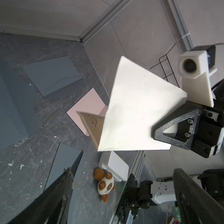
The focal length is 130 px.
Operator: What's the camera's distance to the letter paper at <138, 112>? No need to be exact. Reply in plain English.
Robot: The letter paper at <138, 112> is at a depth of 14 cm.
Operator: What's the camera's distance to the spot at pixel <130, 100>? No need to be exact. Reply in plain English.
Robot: The spot at pixel <130, 100> is at a depth of 13 cm.
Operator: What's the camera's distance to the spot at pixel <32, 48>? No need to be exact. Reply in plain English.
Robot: The spot at pixel <32, 48> is at a depth of 47 cm.
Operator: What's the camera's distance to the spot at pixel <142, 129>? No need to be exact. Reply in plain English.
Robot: The spot at pixel <142, 129> is at a depth of 14 cm.
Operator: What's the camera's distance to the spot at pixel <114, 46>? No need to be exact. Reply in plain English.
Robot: The spot at pixel <114, 46> is at a depth of 71 cm.
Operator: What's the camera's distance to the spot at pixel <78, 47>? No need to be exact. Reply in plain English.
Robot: The spot at pixel <78, 47> is at a depth of 67 cm.
